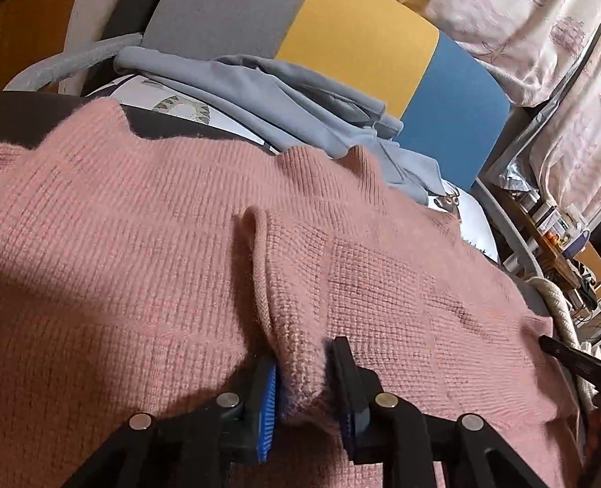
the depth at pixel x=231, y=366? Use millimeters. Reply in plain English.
That's 95 mm.
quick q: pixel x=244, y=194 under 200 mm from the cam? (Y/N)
Y
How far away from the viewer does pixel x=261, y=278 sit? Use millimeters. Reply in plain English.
114 mm, roughly.
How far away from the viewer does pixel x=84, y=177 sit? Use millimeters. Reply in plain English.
Its depth is about 103 mm.
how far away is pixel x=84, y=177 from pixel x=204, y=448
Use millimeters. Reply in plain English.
About 121 mm apart.
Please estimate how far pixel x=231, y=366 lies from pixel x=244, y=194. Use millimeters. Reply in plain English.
99 mm
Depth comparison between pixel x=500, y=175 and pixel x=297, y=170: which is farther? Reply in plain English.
Pixel x=500, y=175 is the farther one.
